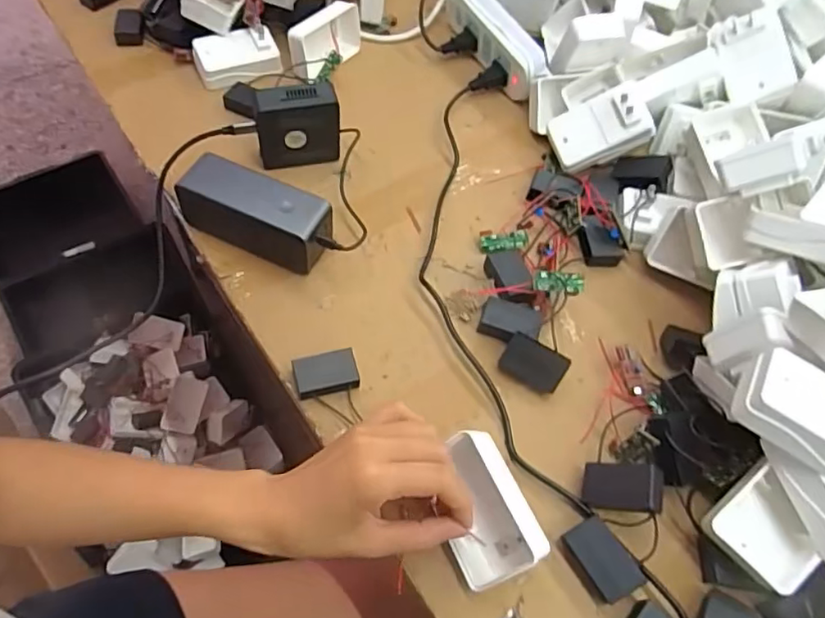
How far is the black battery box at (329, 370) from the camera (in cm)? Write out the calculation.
Edge pixels: (292, 380), (357, 366)
Real span ≈ 5.2 cm
Span in pixels = √((357 − 292)² + (380 − 366)²) = 66 px
Focal length ≈ 570 px
Depth = focal length × real span ÷ span in pixels = 570 × 5.2 ÷ 66 = 44.9 cm
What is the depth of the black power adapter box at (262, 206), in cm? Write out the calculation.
Edge pixels: (182, 174), (329, 240)
Real span ≈ 14.1 cm
Span in pixels = √((329 − 182)² + (240 − 174)²) = 161 px
Depth = focal length × real span ÷ span in pixels = 570 × 14.1 ÷ 161 = 49.9 cm
